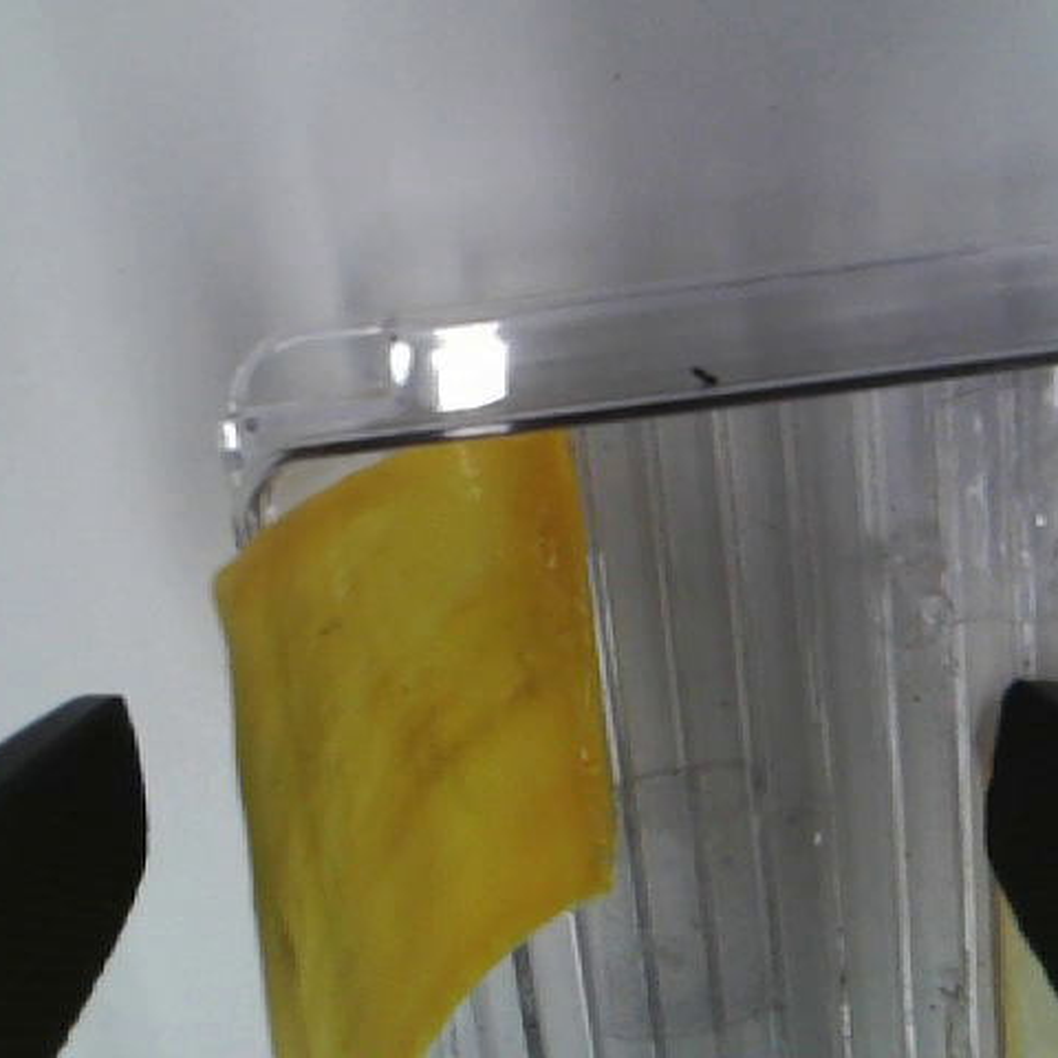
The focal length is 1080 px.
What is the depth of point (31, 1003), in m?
0.098
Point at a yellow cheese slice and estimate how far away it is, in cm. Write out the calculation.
Pixel: (411, 629)
Opposite edges: (387, 458), (457, 1003)
Apparent size = sqrt((457 - 387)^2 + (1003 - 458)^2) = 549 px
True size: about 8.2 cm
Distance from the camera = focal length * true size / apparent size = 1080 * 8.2 / 549 = 16.1 cm
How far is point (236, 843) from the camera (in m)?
0.189
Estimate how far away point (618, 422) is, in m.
0.171
